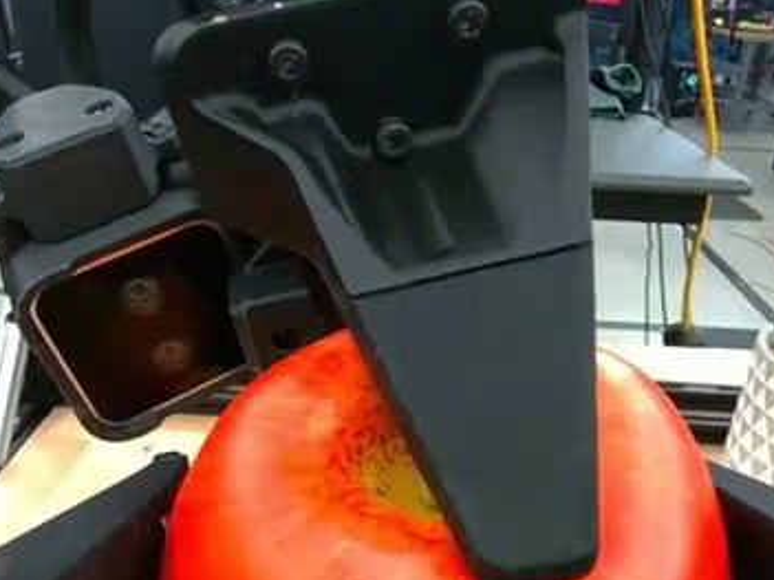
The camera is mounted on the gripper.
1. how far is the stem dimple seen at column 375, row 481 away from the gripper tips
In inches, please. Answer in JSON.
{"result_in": 1.2}
